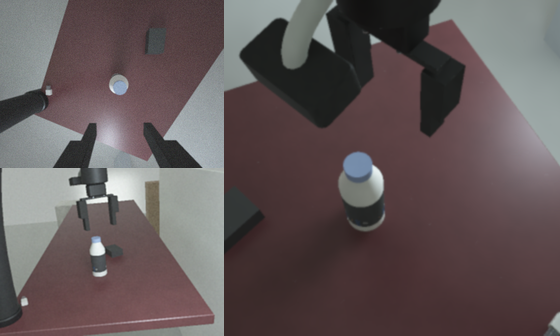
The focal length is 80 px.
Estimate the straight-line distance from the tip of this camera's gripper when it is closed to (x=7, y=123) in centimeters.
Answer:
28.0

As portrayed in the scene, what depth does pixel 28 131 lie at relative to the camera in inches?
54.10

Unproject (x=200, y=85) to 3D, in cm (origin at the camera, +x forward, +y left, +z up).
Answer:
(50.4, -56.0, -0.7)

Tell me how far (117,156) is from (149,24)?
1827mm

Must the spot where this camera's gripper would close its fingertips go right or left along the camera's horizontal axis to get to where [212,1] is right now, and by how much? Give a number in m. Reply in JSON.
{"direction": "right", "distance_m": 0.300}

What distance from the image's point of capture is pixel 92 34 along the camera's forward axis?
0.899 feet

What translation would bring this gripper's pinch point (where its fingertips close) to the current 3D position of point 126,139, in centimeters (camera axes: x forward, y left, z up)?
(21.1, -4.8, -16.4)

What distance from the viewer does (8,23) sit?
3.560 ft

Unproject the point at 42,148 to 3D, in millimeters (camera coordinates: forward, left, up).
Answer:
(1432, 1248, -1154)

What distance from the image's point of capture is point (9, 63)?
1179mm

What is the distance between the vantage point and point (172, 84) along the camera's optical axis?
0.979ft

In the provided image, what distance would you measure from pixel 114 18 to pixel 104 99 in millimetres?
282

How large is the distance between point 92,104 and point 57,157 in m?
1.927

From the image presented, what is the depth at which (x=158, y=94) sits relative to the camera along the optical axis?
0.306 metres

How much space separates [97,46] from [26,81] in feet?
5.138

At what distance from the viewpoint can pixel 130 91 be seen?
30.6cm

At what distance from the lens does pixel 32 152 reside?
145.1cm

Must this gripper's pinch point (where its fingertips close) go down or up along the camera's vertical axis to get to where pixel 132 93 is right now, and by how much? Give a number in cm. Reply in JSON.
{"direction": "up", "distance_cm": 3.9}

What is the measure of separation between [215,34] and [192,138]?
0.495 m

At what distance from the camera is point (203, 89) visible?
18.86 inches

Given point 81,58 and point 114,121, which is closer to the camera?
point 81,58

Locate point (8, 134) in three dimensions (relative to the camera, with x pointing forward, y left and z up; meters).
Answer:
(1.393, 1.801, -0.872)

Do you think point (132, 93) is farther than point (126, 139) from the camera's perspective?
No

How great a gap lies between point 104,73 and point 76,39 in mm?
150

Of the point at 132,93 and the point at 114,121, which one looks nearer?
the point at 132,93
